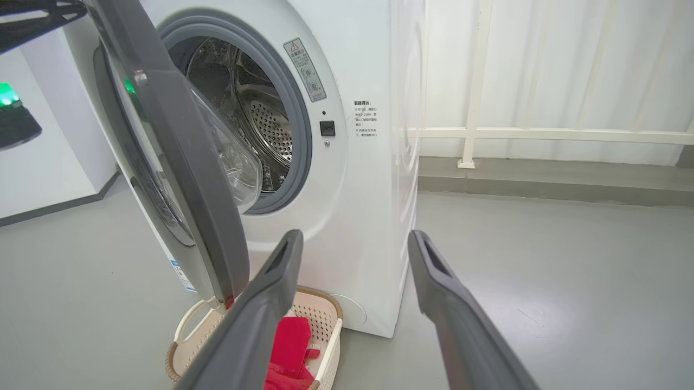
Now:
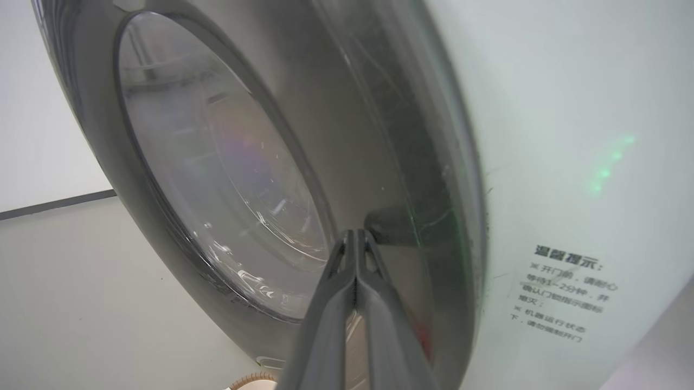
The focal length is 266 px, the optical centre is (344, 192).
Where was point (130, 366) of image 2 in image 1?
[100, 335]
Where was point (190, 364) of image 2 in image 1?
[160, 318]
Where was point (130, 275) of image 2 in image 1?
[76, 278]
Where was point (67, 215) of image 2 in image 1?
out of view
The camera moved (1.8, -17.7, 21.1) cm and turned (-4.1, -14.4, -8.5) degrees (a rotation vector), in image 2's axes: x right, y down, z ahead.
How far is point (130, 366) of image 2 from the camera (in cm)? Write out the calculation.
Same point in image 1: (100, 335)
Lens distortion: too large to triangulate
Estimated depth ≈ 59.1 cm
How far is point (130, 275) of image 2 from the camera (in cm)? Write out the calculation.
Same point in image 1: (76, 278)
Lens distortion: too large to triangulate
Estimated depth ≈ 87.1 cm
